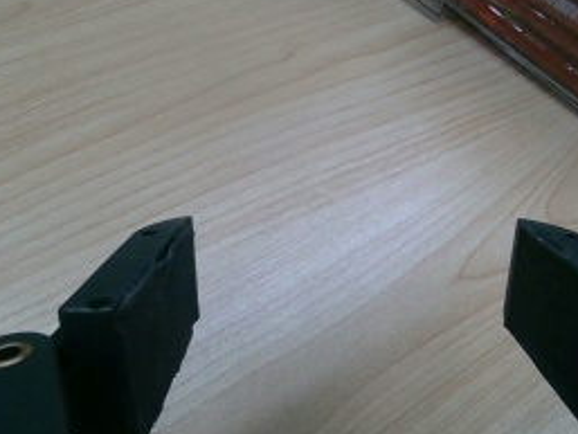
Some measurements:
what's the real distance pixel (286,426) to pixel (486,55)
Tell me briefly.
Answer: I'd say 19.5 cm.
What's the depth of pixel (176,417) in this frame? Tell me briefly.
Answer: Maybe 12.9 cm.
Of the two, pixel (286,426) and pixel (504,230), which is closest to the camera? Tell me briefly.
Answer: Pixel (286,426) is the nearer one.
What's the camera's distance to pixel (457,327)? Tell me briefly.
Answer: About 14.8 cm from the camera.
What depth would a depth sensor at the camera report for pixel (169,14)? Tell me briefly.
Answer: Around 23.8 cm.
